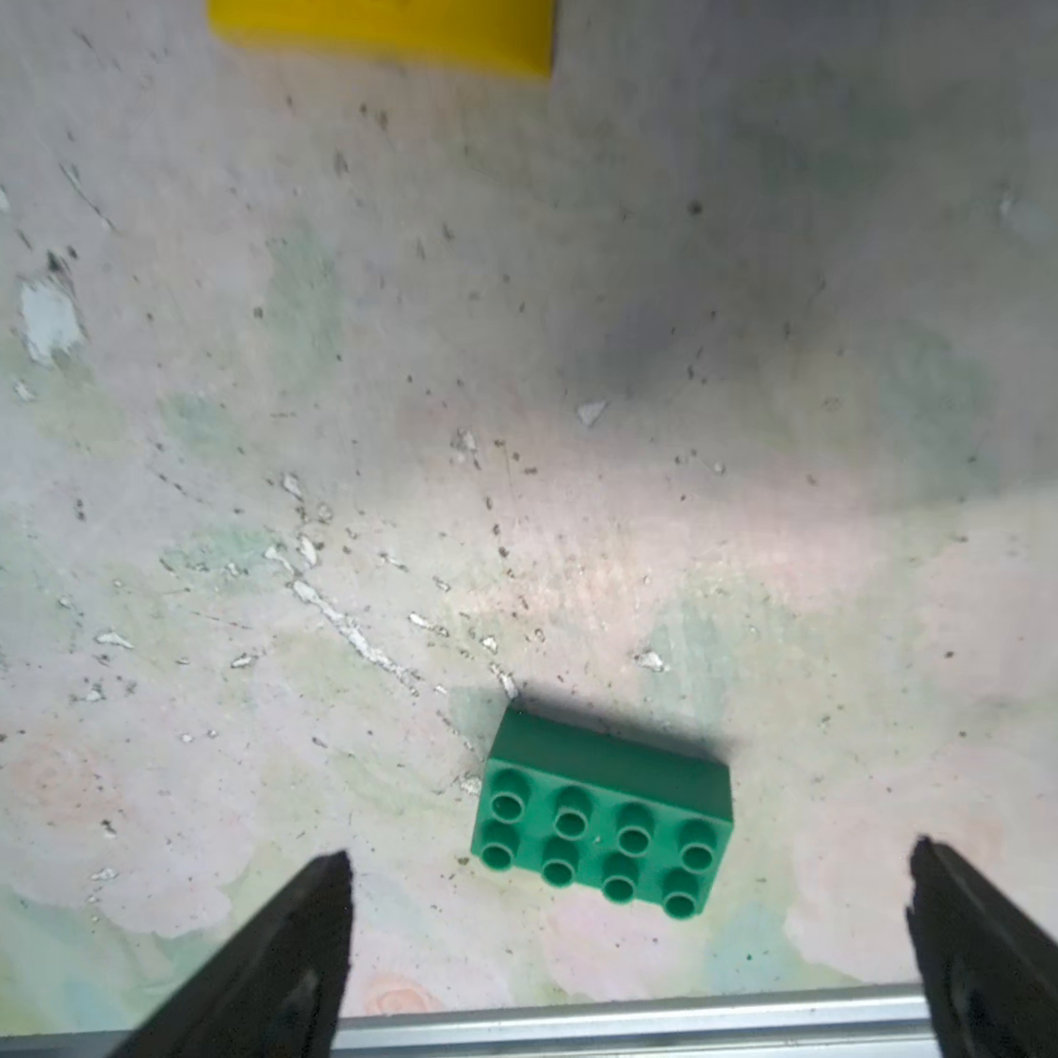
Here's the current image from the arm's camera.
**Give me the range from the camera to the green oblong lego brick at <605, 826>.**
164 mm

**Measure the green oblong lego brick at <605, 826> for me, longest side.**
62 mm

